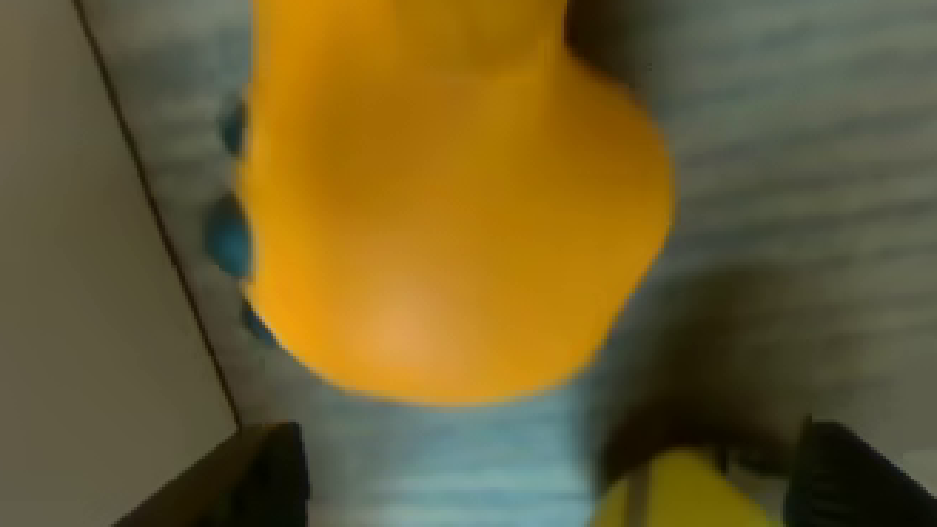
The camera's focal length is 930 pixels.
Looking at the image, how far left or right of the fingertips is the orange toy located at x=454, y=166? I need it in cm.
left: 1.0 cm
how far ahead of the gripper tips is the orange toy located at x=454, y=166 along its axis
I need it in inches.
around 1.5 in
